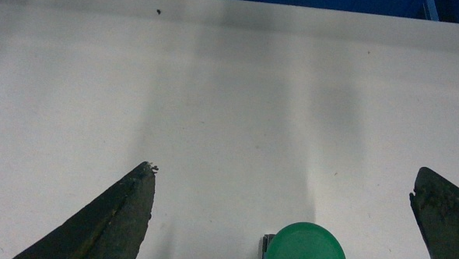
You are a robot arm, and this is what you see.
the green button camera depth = 14 centimeters
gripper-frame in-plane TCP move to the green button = 1 centimeter right, 6 centimeters down
